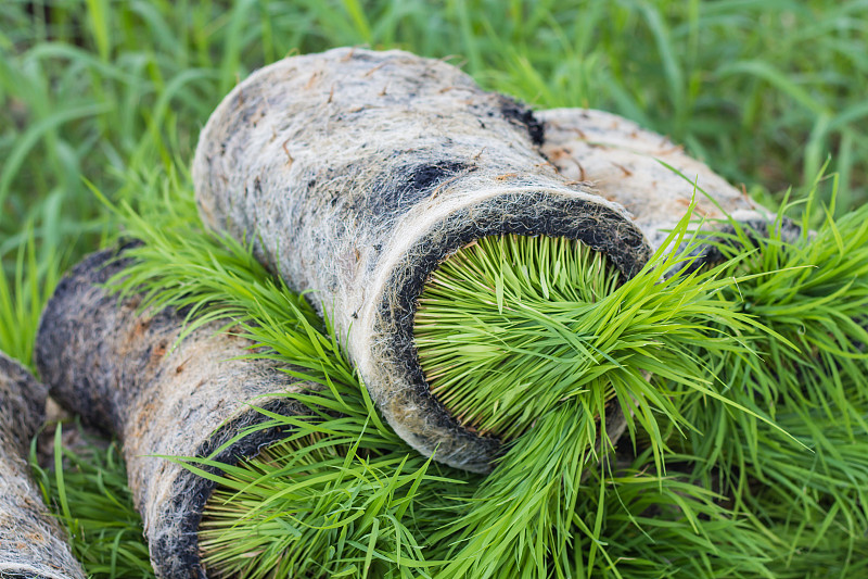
- How broad is the rolled seedling mat located at (388, 204)?
- Around 6.5 inches.
- how long is the thing, the rolled seedling mat located at (388, 204)
- Around 10.6 inches.
- What's the camera's distance to the rolled seedling mat located at (388, 204)?
- Around 26.9 inches.
